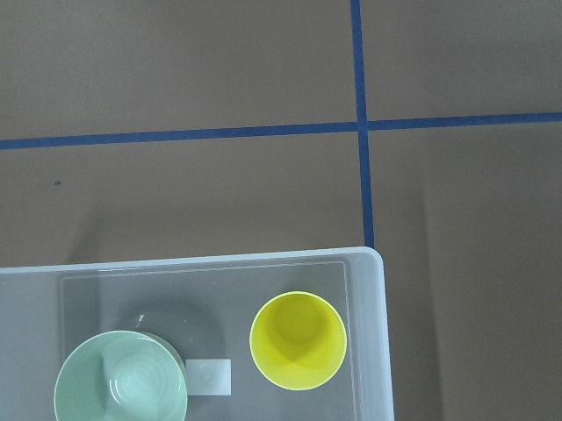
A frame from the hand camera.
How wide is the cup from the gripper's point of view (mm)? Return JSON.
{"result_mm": 82}
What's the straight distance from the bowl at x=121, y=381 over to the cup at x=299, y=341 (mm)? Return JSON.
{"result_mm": 182}
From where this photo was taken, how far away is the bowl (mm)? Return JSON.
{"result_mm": 407}
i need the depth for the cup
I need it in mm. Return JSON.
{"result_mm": 402}
